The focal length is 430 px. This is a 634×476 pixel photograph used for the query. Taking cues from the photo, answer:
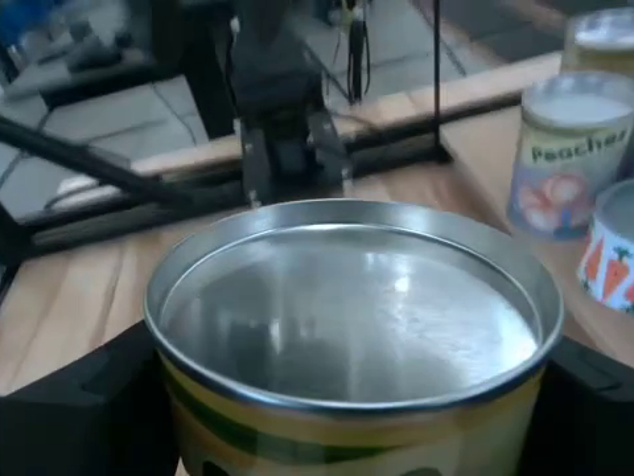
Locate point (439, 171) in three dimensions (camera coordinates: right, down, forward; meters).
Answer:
(0.137, -0.075, 0.496)

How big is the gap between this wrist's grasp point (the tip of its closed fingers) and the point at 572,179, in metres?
0.261

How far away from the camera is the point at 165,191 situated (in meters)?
0.488

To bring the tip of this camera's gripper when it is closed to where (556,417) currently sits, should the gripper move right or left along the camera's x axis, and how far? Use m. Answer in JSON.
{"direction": "right", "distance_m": 0.036}

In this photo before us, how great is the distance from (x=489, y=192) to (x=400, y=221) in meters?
0.309

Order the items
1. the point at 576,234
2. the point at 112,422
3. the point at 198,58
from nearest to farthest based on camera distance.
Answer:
the point at 112,422, the point at 576,234, the point at 198,58

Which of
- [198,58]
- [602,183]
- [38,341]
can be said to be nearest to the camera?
[602,183]

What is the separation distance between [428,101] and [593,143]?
353 millimetres

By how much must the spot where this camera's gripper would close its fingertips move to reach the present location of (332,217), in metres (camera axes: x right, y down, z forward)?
(0.002, -0.025, 0.002)

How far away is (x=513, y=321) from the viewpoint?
0.085 metres

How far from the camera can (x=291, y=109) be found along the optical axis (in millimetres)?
437

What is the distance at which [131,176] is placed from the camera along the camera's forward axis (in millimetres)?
470

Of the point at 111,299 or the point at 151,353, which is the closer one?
the point at 151,353

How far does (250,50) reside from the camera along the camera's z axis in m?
0.404

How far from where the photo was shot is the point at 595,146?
0.282 m

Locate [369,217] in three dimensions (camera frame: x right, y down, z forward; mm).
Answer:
(13, -5, 112)

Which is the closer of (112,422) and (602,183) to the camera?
(112,422)

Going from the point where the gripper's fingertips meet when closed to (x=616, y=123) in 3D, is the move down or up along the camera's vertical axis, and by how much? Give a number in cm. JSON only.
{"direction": "up", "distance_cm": 8.9}

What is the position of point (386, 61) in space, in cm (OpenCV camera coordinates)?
(41.1, -105.6, 261.0)

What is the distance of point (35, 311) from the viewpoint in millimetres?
441

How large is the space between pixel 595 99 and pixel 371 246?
0.259m

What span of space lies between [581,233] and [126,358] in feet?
1.119

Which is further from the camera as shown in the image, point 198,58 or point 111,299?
point 198,58

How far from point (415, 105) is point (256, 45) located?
11.12 inches

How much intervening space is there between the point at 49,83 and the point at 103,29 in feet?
0.657

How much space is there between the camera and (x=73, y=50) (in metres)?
0.879

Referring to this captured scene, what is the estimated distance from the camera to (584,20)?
37.2cm
